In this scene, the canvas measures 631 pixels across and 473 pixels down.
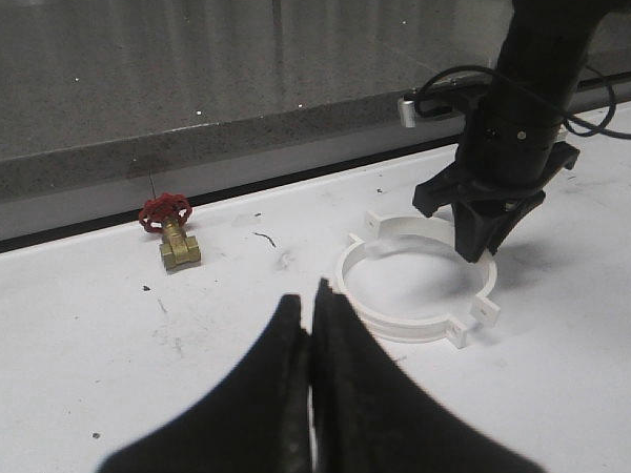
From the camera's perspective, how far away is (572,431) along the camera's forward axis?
357mm

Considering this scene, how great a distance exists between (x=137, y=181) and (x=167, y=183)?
3.3 centimetres

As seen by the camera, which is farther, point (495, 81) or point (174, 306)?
point (174, 306)

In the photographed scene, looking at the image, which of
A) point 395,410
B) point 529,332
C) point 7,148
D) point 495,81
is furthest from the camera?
point 7,148

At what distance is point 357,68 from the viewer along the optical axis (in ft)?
2.165

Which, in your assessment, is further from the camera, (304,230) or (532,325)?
(304,230)

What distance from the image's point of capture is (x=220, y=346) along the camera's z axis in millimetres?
418

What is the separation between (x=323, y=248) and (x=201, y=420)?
452mm

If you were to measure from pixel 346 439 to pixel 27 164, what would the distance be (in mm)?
496

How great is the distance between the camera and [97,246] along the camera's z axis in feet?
1.714

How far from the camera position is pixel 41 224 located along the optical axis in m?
0.524

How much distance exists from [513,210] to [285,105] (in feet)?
0.907

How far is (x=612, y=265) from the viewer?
0.495 meters

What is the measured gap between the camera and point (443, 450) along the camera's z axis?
6.4 centimetres

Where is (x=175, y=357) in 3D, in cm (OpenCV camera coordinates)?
(-11.0, 9.5, 41.0)

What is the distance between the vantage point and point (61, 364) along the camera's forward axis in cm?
40.5

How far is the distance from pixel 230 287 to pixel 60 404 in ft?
0.525

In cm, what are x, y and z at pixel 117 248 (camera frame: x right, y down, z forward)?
(-19.8, 1.2, 51.9)

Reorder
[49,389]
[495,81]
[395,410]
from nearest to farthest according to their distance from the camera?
[395,410], [495,81], [49,389]

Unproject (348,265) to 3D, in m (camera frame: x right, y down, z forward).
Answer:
(0.031, 0.027, 0.485)

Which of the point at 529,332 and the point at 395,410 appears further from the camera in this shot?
the point at 529,332

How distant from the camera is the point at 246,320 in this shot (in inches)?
17.38

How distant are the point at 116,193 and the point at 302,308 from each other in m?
0.238
